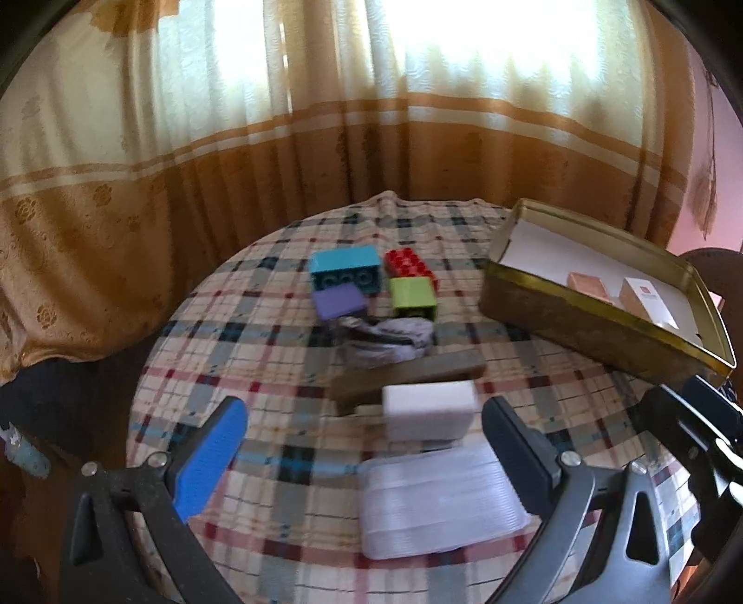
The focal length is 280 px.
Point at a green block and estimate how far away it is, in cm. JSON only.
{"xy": [413, 296], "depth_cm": 21.0}
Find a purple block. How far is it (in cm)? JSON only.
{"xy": [342, 300], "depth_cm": 23.2}
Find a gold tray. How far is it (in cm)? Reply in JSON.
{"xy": [548, 309], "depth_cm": 18.7}
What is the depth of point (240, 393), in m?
0.186
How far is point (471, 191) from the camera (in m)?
0.556
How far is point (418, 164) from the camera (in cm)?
54.7
